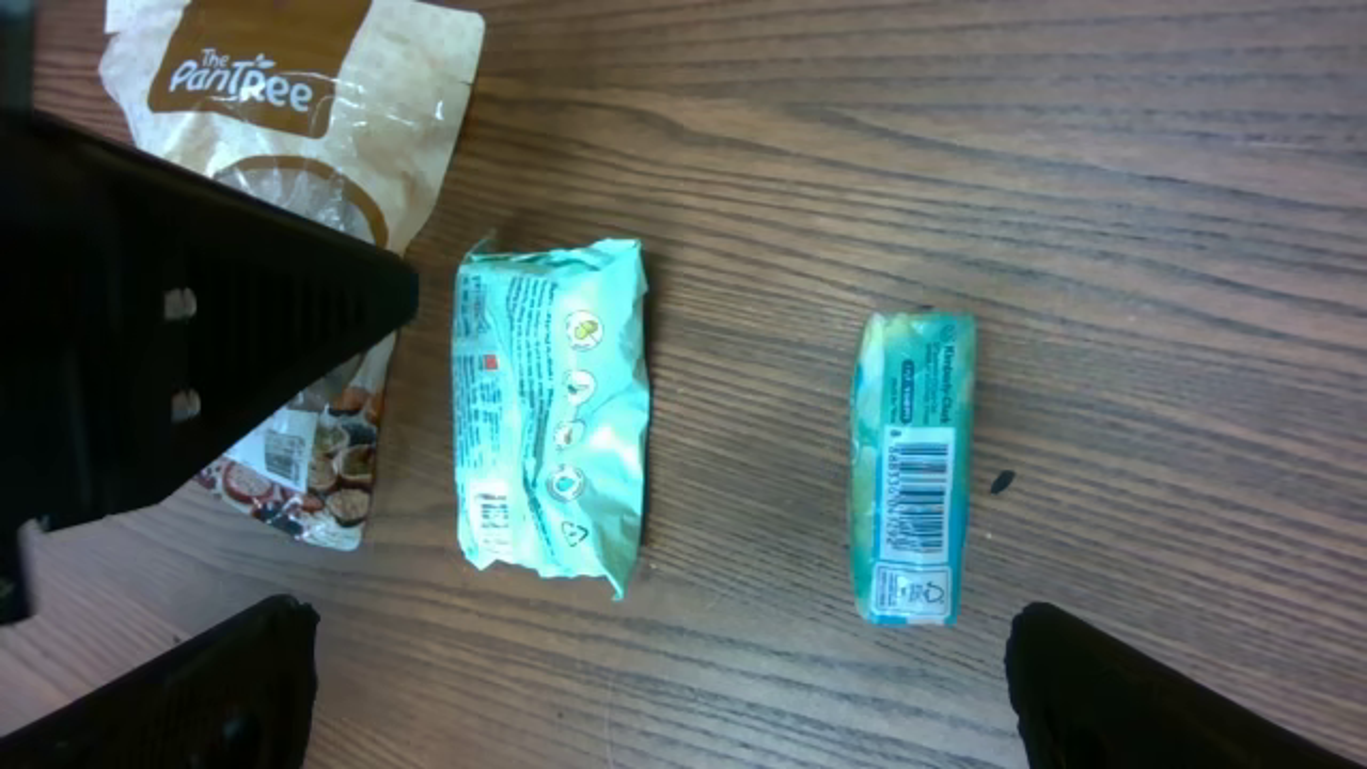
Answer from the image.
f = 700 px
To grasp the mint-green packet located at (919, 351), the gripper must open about 2.7 cm.
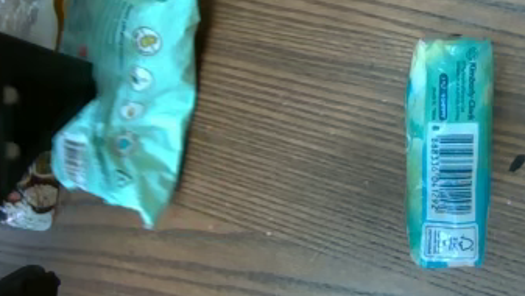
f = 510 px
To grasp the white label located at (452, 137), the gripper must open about 1.6 cm.
